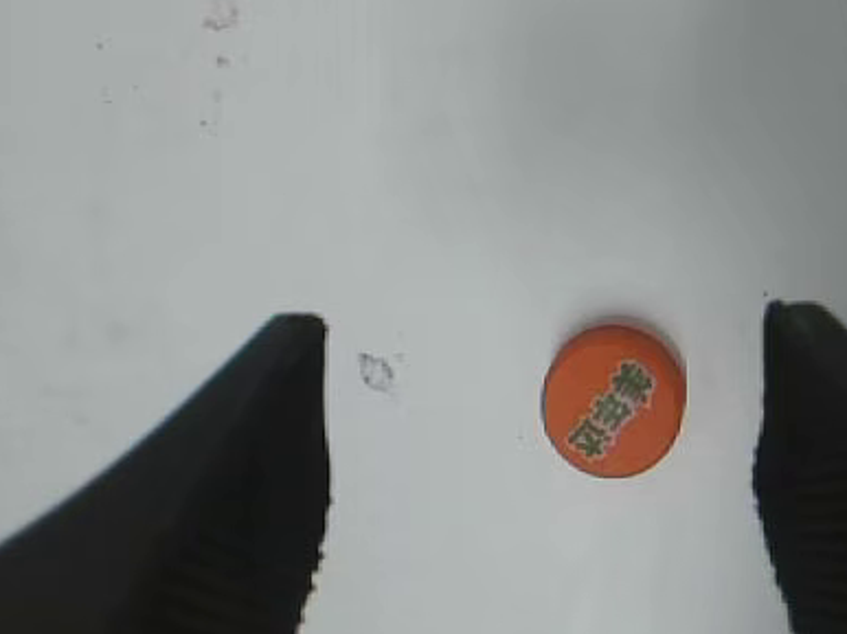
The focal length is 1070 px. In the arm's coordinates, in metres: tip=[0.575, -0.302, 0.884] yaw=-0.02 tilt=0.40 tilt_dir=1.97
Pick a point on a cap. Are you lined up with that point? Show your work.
Cap: at (611, 398)
Going straight down, the gripper lands at: (618, 258)
Offset right in the image ≈ 0.000 m
Offset up in the image ≈ -0.027 m
Image right, in the arm's axes = (cos(yaw), sin(yaw)) = (cos(-0.02), sin(-0.02)) = (1.000, -0.020)
Image up, in the arm's axes = (-sin(yaw), cos(yaw)) = (0.020, 1.000)
Move = offset right * image right + offset up * image up = 0.000 * (1.000, -0.020) + (-0.027) * (0.020, 1.000) = (-0.001, -0.027) m
Target = tip + move = (0.575, -0.302) + (-0.001, -0.027) = (0.574, -0.329) m
Length of the move = sqrt((-0.001)^2 + (-0.027)^2) = 0.027 m
Lined up (within 0.02 m)? 0.027 >= 0.02, so no
